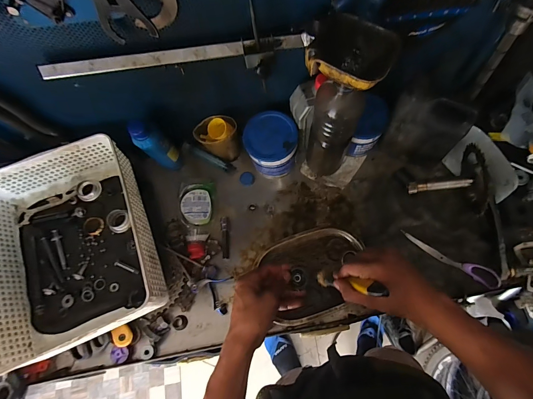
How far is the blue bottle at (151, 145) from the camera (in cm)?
56.9
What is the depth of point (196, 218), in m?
0.565
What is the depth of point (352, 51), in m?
0.343
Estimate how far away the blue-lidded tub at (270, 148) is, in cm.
60.3
